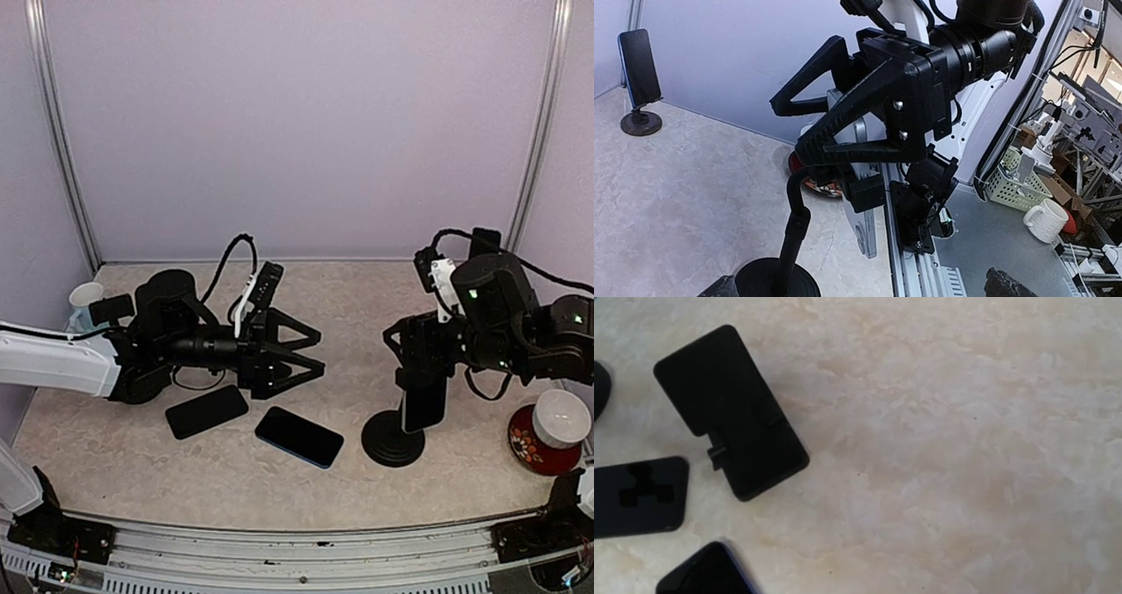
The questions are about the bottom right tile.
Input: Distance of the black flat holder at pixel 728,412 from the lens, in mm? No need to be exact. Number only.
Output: 355
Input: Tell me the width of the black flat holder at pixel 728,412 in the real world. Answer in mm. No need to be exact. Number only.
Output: 68
